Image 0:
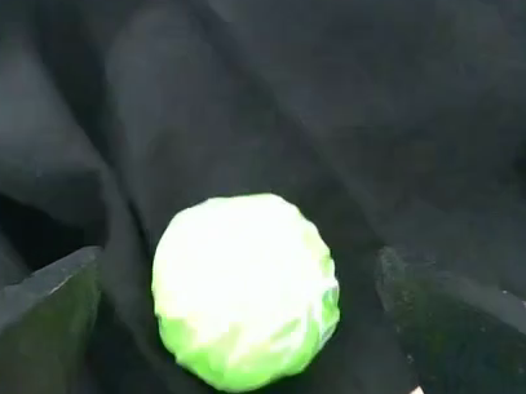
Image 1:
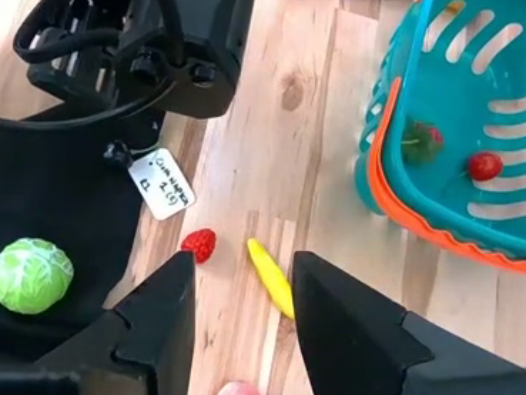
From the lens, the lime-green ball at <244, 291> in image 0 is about 3.8 inches away.
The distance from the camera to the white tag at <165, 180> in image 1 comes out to 14.0 inches.
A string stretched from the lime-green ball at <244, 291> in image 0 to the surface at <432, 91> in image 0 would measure 3.3 inches.
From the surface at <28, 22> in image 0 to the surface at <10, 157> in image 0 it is 1.7 inches.
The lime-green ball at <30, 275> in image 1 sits 10.8 inches from the camera.
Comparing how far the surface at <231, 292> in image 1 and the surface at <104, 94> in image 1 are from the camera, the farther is the surface at <231, 292> in image 1.
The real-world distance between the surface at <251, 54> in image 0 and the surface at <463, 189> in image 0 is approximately 3.0 inches.
